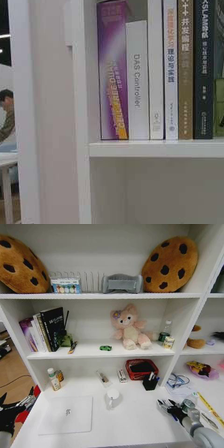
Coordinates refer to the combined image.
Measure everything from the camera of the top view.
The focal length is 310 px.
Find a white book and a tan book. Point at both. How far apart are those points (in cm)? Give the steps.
White book: pixel (137, 80), depth: about 44.9 cm
Tan book: pixel (185, 52), depth: about 42.0 cm
Gap across the image: about 6.9 cm
Depth gap = 44.9 - 42.0 = 2.9 cm
Total distance = sqrt(gap across the image^2 + depth gap^2) = sqrt(6.9^2 + 2.9^2) = 7.5 cm
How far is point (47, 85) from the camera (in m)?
0.699
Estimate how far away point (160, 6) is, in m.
0.421
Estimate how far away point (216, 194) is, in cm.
61.1
